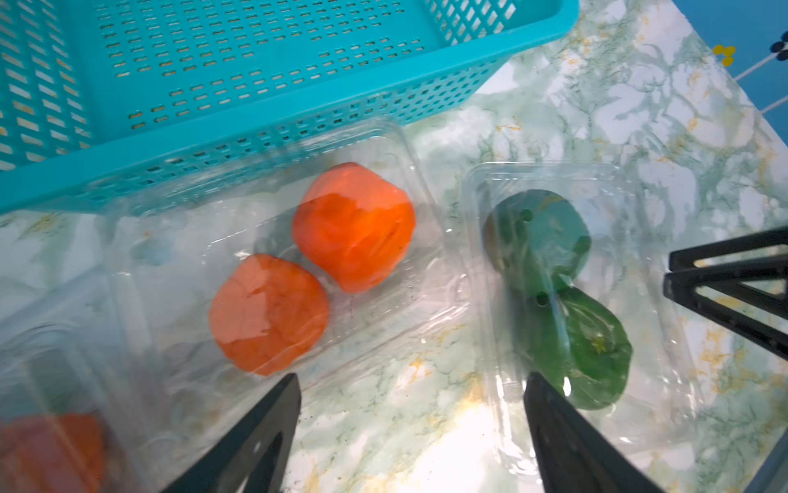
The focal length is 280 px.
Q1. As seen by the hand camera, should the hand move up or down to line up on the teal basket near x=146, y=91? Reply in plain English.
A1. Per the wrist feed, pointing the jaws at the teal basket needs a move up.

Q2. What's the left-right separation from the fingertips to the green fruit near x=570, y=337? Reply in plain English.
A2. The side-to-side move that centers the gripper on the green fruit near x=570, y=337 is 4.1 in right.

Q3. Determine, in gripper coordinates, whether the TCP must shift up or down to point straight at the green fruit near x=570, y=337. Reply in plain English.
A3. In gripper coordinates, the vertical direction toward the green fruit near x=570, y=337 is down.

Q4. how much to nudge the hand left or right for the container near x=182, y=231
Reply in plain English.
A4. In the left-right direction, the container near x=182, y=231 is displaced from the claw by 6.4 in left.

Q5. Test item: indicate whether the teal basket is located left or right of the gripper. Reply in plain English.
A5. With the gripper as reference, the teal basket sits to the left.

